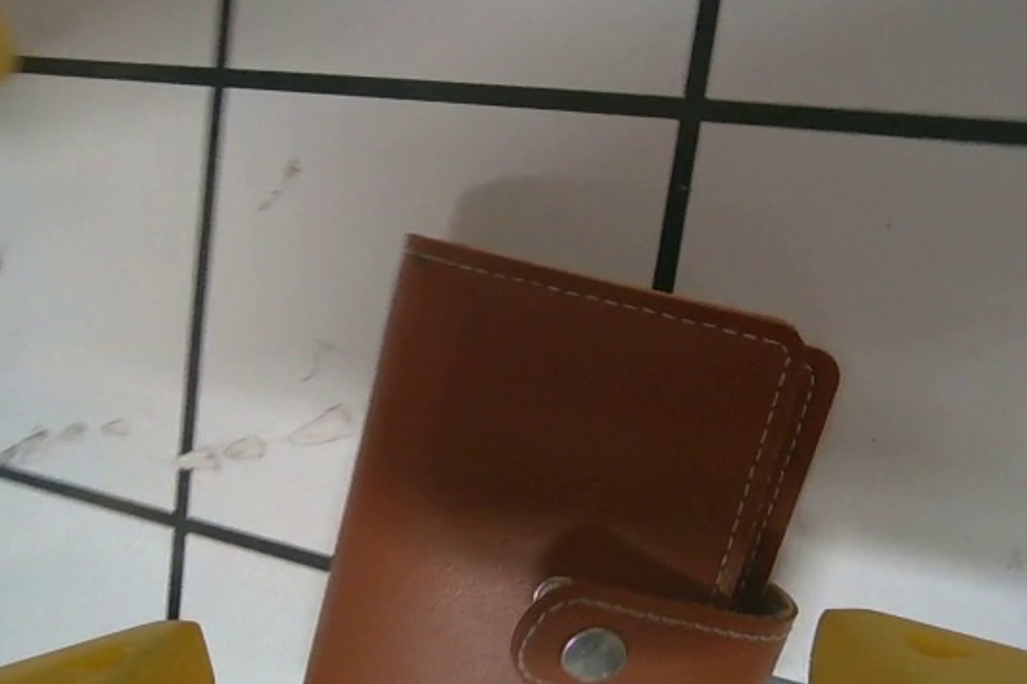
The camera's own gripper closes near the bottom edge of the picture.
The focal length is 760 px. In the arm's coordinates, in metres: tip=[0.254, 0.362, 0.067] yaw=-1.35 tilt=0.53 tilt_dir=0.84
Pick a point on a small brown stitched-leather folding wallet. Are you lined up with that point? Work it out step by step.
Small brown stitched-leather folding wallet: at (553, 610)
Spot straight below the gripper: (558, 596)
Offset right in the picture ≈ 0.000 m
Offset up in the picture ≈ -0.002 m
Picture right, in the arm's axes = (cos(yaw), sin(yaw)) = (cos(-1.35), sin(-1.35)) = (0.219, -0.976)
Picture up, in the arm's axes = (-sin(yaw), cos(yaw)) = (0.976, 0.219)
Move = offset right × picture right + offset up × picture up = 0.000 × (0.219, -0.976) + (-0.002) × (0.976, 0.219) = (-0.002, 0.000) m
Target = tip + move = (0.254, 0.362) + (-0.002, 0.000) = (0.252, 0.362) m
Length of the move = √((-0.002)² + 0.000²) = 0.002 m
Lined up (within 0.02 m)? 0.002 < 0.02, so yes
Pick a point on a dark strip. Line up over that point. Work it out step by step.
Dark strip: at (997, 131)
Spot straight below the gripper: (558, 596)
Offset right in the picture ≈ 0.066 m
Offset up in the picture ≈ 0.070 m
Picture right, in the arm's axes = (cos(yaw), sin(yaw)) = (cos(-1.35), sin(-1.35)) = (0.219, -0.976)
Picture up, in the arm's axes = (-sin(yaw), cos(yaw)) = (0.976, 0.219)
Move = offset right × picture right + offset up × picture up = 0.066 × (0.219, -0.976) + 0.070 × (0.976, 0.219) = (0.083, -0.049) m
Target = tip + move = (0.254, 0.362) + (0.083, -0.049) = (0.337, 0.313) m
Length of the move = √(0.083² + (-0.049)²) = 0.096 m
Lined up before moving (within 0.02 m)? 0.096 ≥ 0.02, so no
